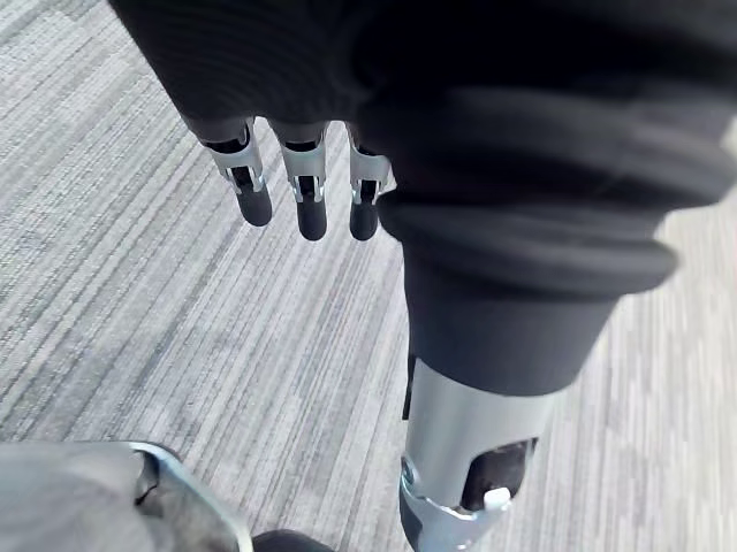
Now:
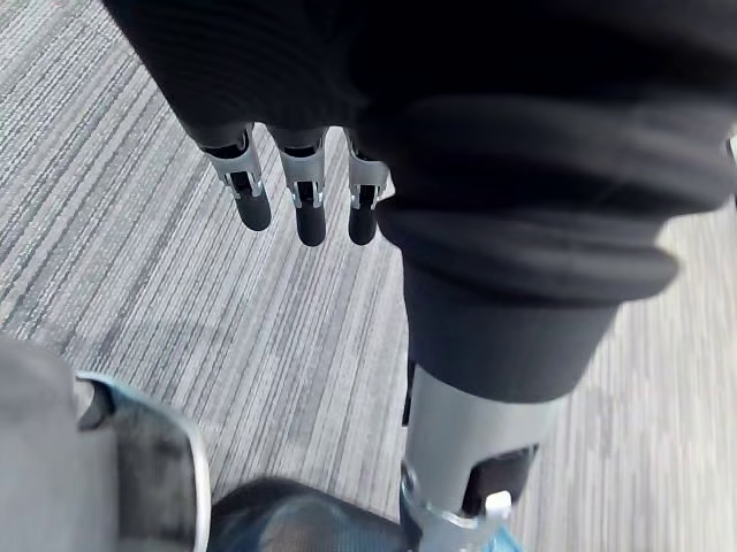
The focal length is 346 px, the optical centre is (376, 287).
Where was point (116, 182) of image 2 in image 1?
[167, 225]
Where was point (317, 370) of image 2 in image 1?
[338, 414]
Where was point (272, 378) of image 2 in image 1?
[293, 421]
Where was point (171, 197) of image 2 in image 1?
[214, 239]
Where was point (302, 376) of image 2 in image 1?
[323, 420]
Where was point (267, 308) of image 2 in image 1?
[294, 349]
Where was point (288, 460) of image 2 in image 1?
[303, 509]
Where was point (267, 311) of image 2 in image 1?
[294, 351]
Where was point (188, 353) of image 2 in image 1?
[215, 391]
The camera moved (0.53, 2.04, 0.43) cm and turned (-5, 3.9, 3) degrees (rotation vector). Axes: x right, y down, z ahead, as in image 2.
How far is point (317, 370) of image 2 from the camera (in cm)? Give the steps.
Match in image 1: (338, 414)
Lens distortion: small
Without the rotation = (338, 414) rotated by (5, -3.9, -3) degrees = (321, 384)
Disparity in y = 384 - 370 = 14 px
Pixels from centre = 384 - 287 = 97 px
Depth = (focal length · move down - pixels from centre · move ahead) / disparity = (346 · 2.04 - 97 · 0.43) / 14 = (705.84 - 41.71) / 14 = 664.13 / 14 = 47.4 cm
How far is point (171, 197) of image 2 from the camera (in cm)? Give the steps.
Match in image 1: (214, 239)
Lens distortion: small
Without the rotation = (214, 239) rotated by (5, -3.9, -3) degrees = (178, 215)
Disparity in y = 215 - 197 = 18 px
Pixels from centre = 215 - 287 = -72 px
Depth = (focal length · move down - pixels from centre · move ahead) / disparity = (346 · 2.04 - (-72) · 0.43) / 18 = (705.84 - (-30.96)) / 18 = 736.8 / 18 = 40.9 cm
